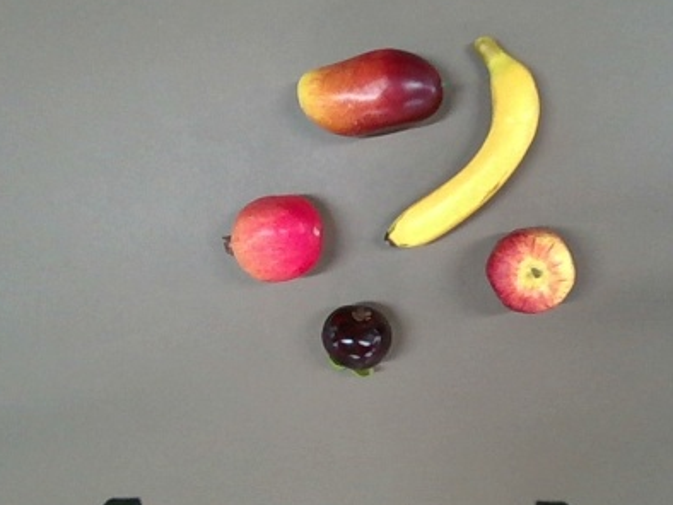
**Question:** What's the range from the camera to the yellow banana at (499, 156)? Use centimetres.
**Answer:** 54.0 centimetres

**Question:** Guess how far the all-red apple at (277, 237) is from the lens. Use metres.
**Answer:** 0.555 metres

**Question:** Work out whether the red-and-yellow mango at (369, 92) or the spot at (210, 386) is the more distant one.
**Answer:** The spot at (210, 386)

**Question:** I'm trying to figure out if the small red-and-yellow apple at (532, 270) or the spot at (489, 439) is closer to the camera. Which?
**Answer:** The small red-and-yellow apple at (532, 270)

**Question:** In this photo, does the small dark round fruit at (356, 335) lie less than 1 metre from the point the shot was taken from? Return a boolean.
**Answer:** True

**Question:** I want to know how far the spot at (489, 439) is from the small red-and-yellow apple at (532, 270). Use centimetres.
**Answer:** 18.4 centimetres

